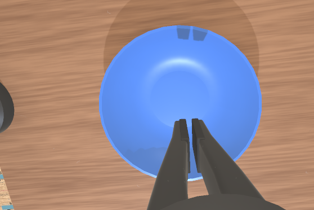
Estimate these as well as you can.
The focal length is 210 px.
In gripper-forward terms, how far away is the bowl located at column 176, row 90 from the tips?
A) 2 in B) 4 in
B
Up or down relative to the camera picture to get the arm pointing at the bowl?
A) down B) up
B
